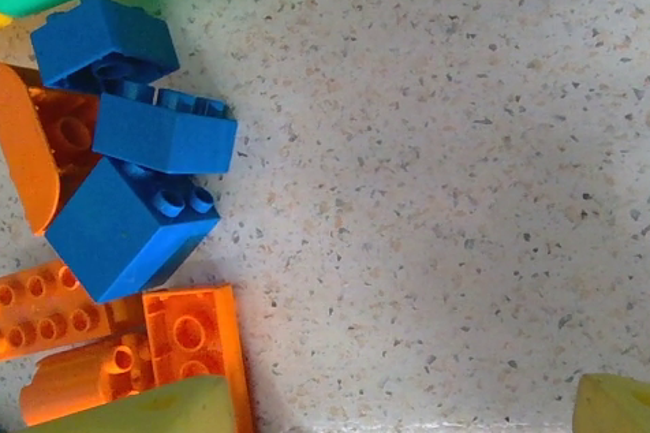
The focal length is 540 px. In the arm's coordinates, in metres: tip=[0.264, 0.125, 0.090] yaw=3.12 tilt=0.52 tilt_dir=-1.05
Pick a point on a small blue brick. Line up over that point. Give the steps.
Small blue brick: at (99, 44)
Spot straight below the gripper: (473, 306)
Error right in the picture ≈ -0.112 m
Error up in the picture ≈ 0.085 m
Picture right, in the arm's axes = (cos(yaw), sin(yaw)) = (cos(3.12), sin(3.12)) = (-1.000, 0.022)
Picture up, in the arm's axes = (-sin(yaw), cos(yaw)) = (-0.022, -1.000)
Move = error right × picture right + error up × picture up = -0.112 × (-1.000, 0.022) + 0.085 × (-0.022, -1.000) = (0.110, -0.087) m
New position = tip + move = (0.264, 0.125) + (0.110, -0.087) = (0.374, 0.038) m
Length of the move = √(0.110² + (-0.087)²) = 0.140 m
Lined up before the move (within 0.02 m)? 0.140 ≥ 0.02, so no
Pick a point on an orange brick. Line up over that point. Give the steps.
Orange brick: at (32, 310)
Spot straight below the gripper: (473, 306)
Error right in the picture ≈ -0.161 m
Error up in the picture ≈ -0.005 m
Picture right, in the arm's axes = (cos(yaw), sin(yaw)) = (cos(3.12), sin(3.12)) = (-1.000, 0.022)
Picture up, in the arm's axes = (-sin(yaw), cos(yaw)) = (-0.022, -1.000)
Move = error right × picture right + error up × picture up = -0.161 × (-1.000, 0.022) + (-0.005) × (-0.022, -1.000) = (0.161, 0.001) m
New position = tip + move = (0.264, 0.125) + (0.161, 0.001) = (0.425, 0.126) m
Length of the move = √(0.161² + 0.001²) = 0.161 m
Lined up before the move (within 0.02 m)? 0.161 ≥ 0.02, so no
